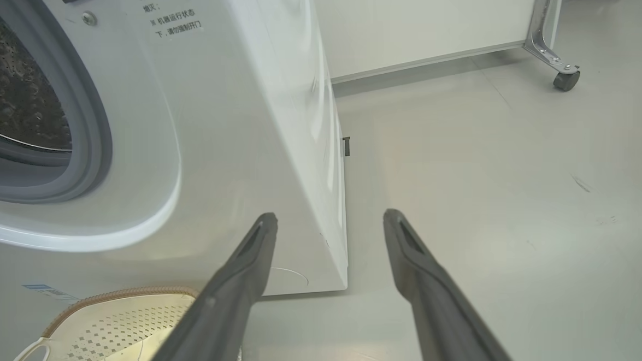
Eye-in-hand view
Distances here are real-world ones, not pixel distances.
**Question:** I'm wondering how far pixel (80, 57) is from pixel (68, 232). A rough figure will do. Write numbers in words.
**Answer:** eleven inches

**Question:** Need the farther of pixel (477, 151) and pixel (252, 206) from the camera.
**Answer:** pixel (477, 151)

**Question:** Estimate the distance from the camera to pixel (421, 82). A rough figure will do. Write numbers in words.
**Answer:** thirty-three inches

